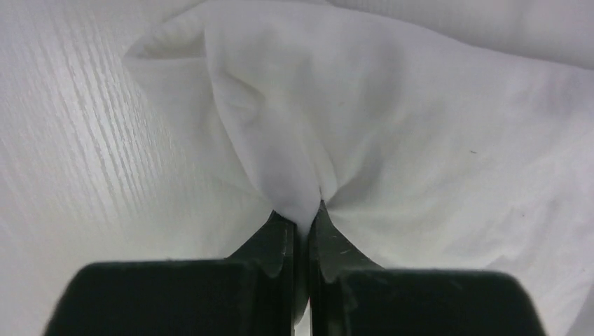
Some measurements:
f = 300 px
**Is the spot at column 32, row 255 at a shallower depth than the spot at column 71, row 50? Answer in JSON.**
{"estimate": false}

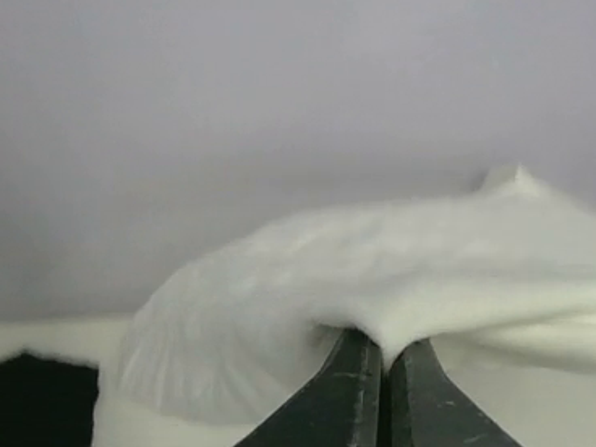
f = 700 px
**Is the spot at column 96, row 49 at a shallower depth than the spot at column 133, row 216? Answer in JSON.**
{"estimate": true}

